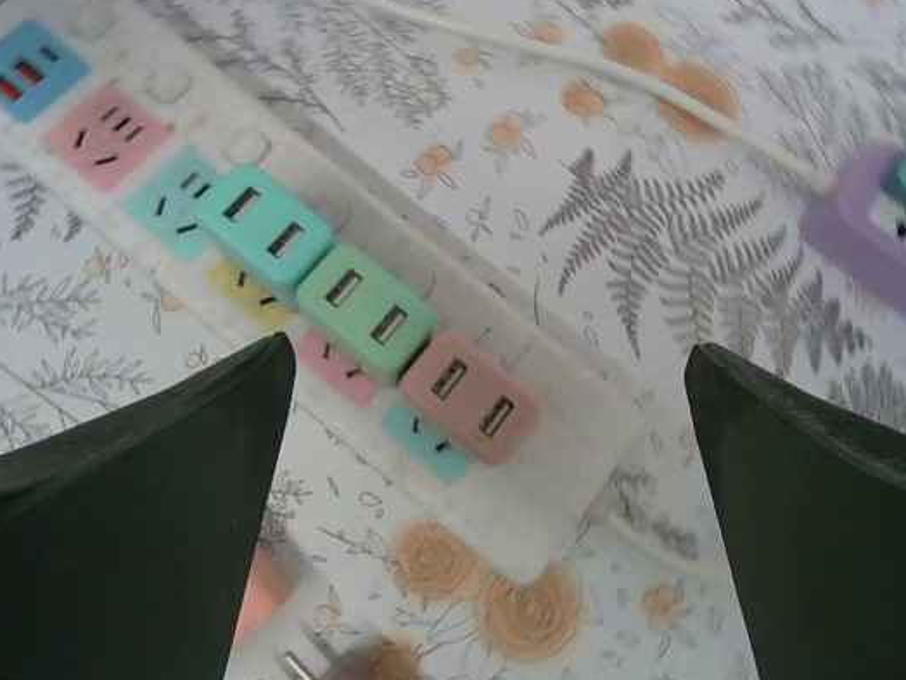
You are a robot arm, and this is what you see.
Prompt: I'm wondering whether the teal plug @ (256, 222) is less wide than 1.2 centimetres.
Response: no

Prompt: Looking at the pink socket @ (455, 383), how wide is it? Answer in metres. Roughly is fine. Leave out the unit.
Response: 0.03

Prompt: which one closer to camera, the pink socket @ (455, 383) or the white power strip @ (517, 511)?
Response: pink socket

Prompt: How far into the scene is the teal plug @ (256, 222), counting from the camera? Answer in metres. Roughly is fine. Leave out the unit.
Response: 0.21

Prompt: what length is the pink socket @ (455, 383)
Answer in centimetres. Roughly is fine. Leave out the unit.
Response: 4

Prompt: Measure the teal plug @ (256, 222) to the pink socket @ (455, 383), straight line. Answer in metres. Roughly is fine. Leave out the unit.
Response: 0.08

